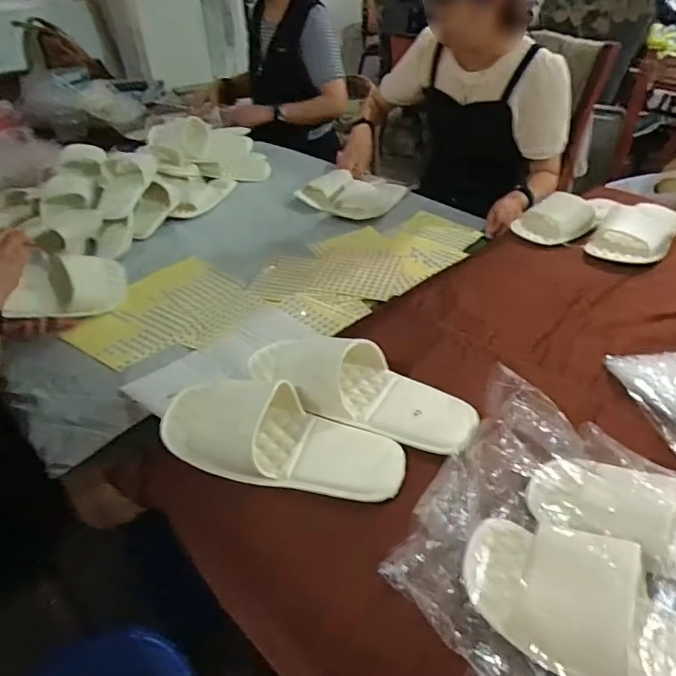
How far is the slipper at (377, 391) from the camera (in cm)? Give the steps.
Edges: (260, 350), (478, 424)
Actual span across the line of sight ~ 24.9 cm
Span in pixels = sqrt((478 - 260)**2 + (424 - 350)**2) = 230 px
Focal length ~ 520 px
Distance from the camera = focal length * actual span / span in pixels = 520 * 24.9 / 230 = 56.3 cm
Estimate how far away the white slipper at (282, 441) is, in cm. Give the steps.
Edges: (162, 417), (405, 455)
Actual span across the line of sight ~ 24.2 cm
Span in pixels = sqrt((405 - 162)**2 + (455 - 417)**2) = 246 px
Distance from the camera = focal length * actual span / span in pixels = 520 * 24.2 / 246 = 51.2 cm
